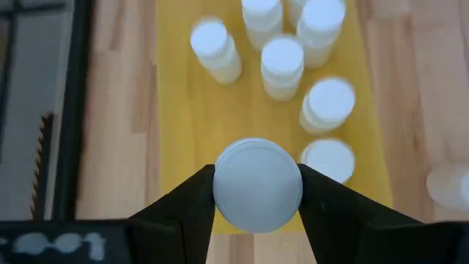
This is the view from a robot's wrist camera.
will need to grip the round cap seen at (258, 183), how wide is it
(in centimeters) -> 3.5
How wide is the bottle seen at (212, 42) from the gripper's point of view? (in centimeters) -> 3.7
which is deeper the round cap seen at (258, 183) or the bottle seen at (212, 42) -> bottle
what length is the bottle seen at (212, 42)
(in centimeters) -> 7.5
